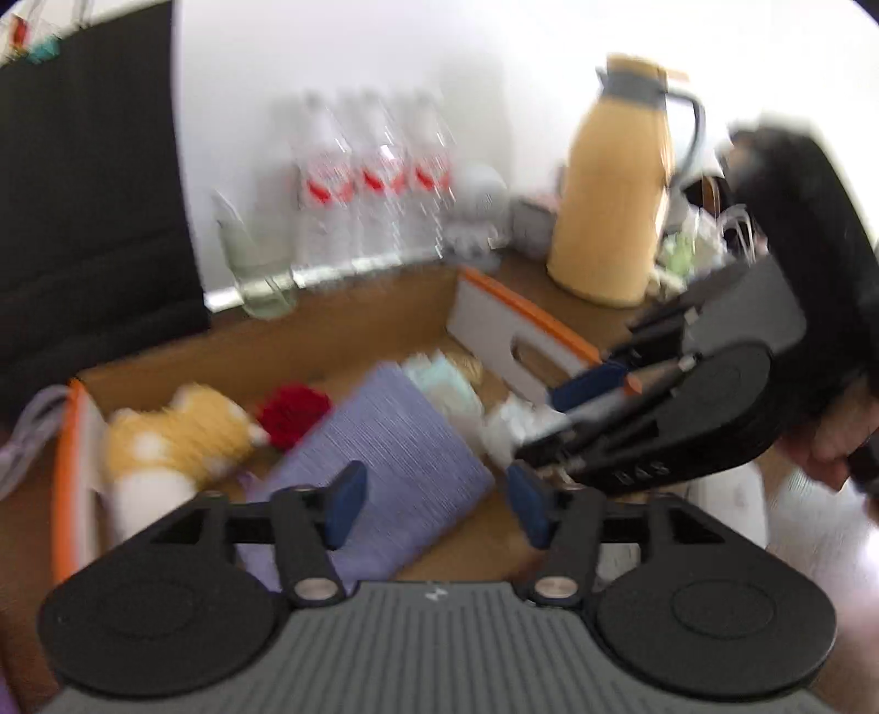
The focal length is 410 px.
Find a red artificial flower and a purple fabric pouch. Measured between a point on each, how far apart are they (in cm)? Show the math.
Red artificial flower: pixel (294, 407), depth ≈ 26.0 cm
Purple fabric pouch: pixel (426, 477), depth ≈ 22.3 cm
Offset in the image plane ≈ 9.4 cm
Depth offset = 26.0 − 22.3 = 3.7 cm
Total distance = √(offset in the image plane² + depth offset²) = √(9.4² + 3.7²) = 10.1 cm
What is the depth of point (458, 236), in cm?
52.1
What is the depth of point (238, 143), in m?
0.340
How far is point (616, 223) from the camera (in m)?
0.429
